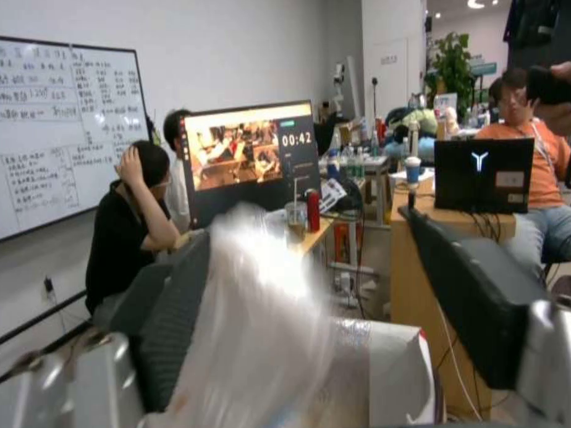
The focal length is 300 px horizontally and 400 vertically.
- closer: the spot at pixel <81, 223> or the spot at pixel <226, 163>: spot at pixel <226, 163>
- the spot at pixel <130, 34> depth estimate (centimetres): 245
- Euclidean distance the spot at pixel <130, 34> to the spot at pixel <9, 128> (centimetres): 107
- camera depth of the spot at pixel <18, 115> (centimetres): 180
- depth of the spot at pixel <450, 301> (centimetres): 11
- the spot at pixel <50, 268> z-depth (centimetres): 213
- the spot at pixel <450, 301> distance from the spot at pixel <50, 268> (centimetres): 268
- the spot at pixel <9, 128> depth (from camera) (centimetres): 176
